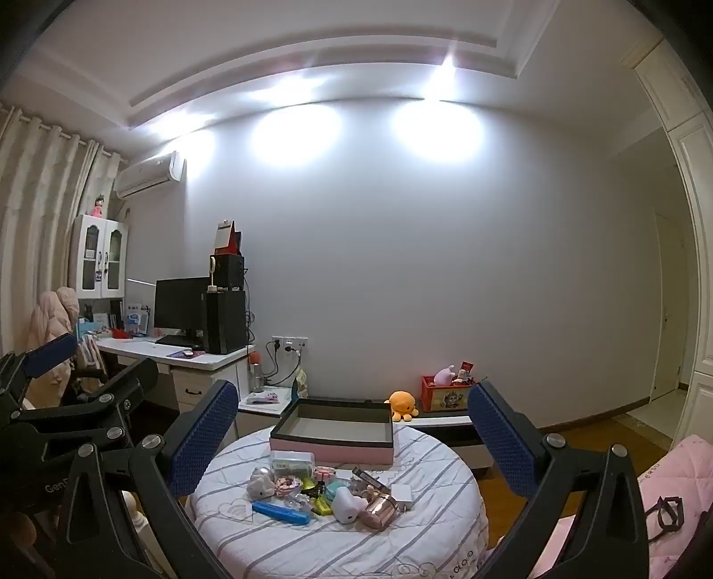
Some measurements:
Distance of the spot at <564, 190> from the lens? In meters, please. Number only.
1.49
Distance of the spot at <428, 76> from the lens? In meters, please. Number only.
1.32
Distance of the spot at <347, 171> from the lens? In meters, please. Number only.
1.65
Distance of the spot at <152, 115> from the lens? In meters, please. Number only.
1.37
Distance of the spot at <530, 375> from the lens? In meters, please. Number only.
1.57
